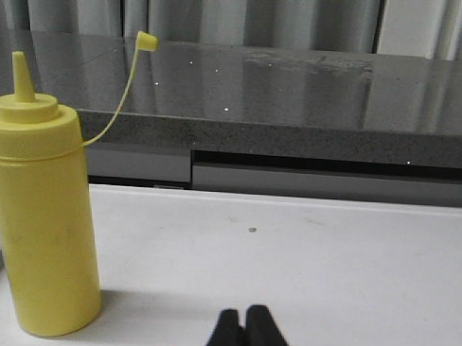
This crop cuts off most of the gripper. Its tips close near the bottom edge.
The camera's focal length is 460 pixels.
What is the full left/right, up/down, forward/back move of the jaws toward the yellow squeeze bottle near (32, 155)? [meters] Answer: 0.133 metres left, 0.005 metres up, 0.182 metres forward
